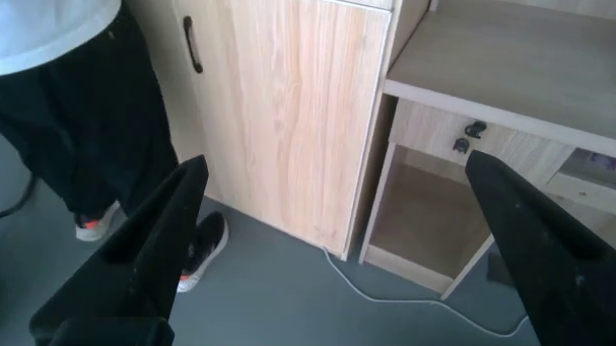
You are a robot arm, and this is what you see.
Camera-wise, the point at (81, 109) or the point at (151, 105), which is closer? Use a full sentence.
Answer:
Of the point at (151, 105) and the point at (81, 109), the one nearer the lens is the point at (81, 109).
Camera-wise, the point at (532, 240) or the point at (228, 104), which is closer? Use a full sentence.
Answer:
Of the point at (228, 104) and the point at (532, 240), the one nearer the lens is the point at (532, 240).
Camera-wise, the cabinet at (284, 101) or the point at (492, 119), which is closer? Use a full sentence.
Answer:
Of the point at (492, 119) and the cabinet at (284, 101), the one nearer the lens is the point at (492, 119).
